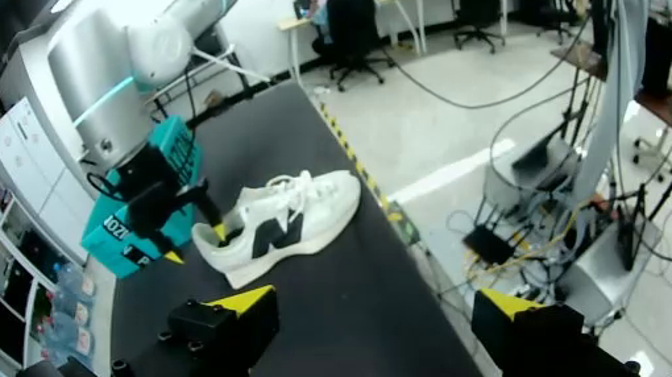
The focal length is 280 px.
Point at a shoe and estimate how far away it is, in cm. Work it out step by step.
Pixel: (293, 216)
Opposite edges: (265, 187), (296, 253)
Size in the image = sqrt((296 - 265)^2 + (253 - 187)^2) = 73 px
True size ≈ 11.6 cm
Depth = focal length * true size / size in the image = 280 * 11.6 / 73 = 44.5 cm
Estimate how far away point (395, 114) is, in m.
2.12
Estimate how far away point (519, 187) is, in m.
0.95
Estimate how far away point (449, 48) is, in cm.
299.1
